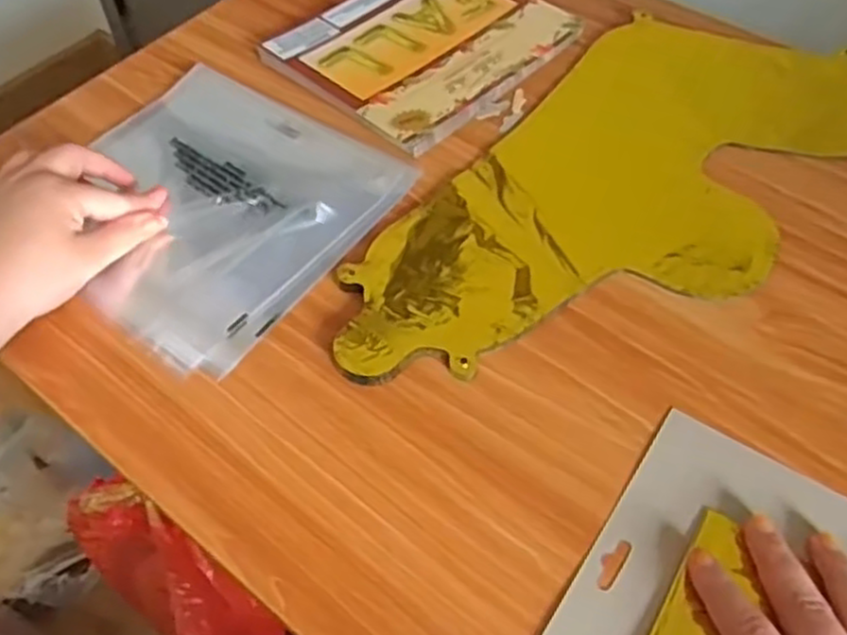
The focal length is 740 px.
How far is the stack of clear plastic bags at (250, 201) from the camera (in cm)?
49.3
